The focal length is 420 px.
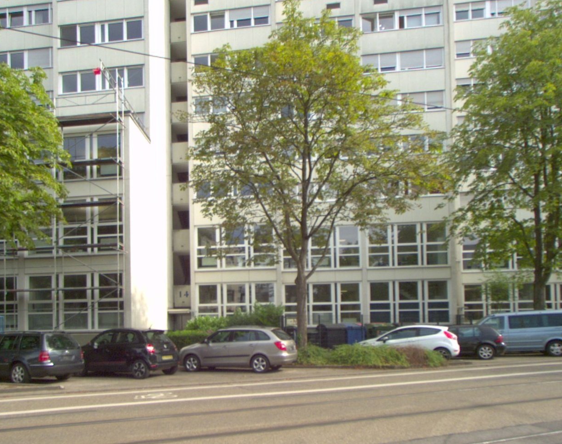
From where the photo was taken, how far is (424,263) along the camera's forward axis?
28.1 metres

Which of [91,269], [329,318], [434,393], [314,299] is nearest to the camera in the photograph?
[434,393]

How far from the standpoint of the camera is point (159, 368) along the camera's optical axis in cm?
1142

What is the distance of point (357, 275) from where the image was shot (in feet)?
91.4

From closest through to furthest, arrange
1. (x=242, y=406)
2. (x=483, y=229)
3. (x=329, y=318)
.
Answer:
(x=242, y=406) < (x=483, y=229) < (x=329, y=318)

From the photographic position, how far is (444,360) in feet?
49.9

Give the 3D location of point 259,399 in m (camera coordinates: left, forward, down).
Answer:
(0.56, 10.25, 4.61)

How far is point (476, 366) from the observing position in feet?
55.7

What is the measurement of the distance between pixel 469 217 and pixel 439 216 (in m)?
2.23

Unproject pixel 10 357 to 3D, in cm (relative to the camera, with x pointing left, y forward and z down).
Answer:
(728, 990, 351)

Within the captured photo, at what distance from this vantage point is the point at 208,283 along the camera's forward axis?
1024 inches

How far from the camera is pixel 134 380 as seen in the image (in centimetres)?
1108

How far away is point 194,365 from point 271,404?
4.60 meters

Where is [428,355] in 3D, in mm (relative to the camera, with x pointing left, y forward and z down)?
(-5377, 15415, 4924)

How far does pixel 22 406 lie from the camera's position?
775 cm

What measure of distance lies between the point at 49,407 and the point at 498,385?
12846mm

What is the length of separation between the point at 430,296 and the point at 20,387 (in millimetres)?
24255

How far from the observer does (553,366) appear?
58.9 ft

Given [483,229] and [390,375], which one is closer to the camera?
[390,375]

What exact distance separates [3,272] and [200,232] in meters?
12.7

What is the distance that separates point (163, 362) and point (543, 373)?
13867 millimetres

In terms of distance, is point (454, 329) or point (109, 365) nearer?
point (109, 365)

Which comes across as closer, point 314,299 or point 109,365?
point 109,365
